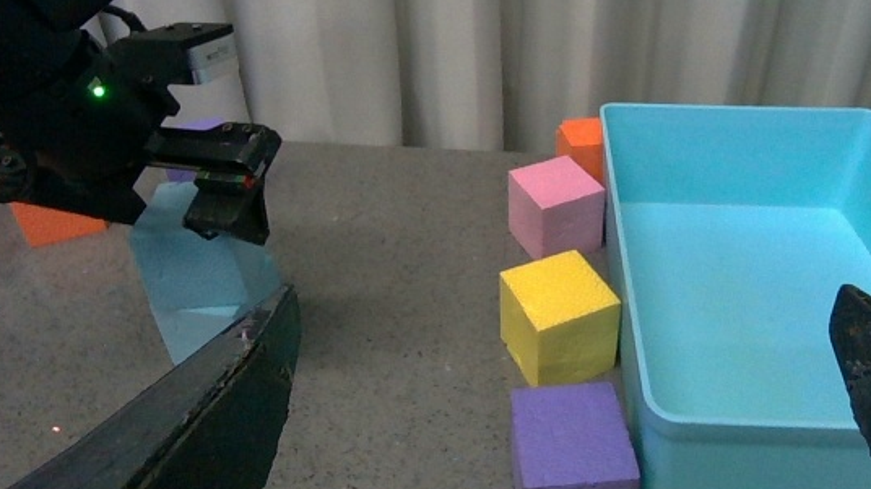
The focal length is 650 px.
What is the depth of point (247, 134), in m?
0.336
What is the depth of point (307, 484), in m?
0.368
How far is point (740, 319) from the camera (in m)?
0.478
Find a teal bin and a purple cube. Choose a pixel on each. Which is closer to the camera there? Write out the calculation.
Teal bin: pixel (746, 210), depth ~ 60.2 cm
Purple cube: pixel (576, 473), depth ~ 30.8 cm
Depths: 30.8 < 60.2
Closer: purple cube
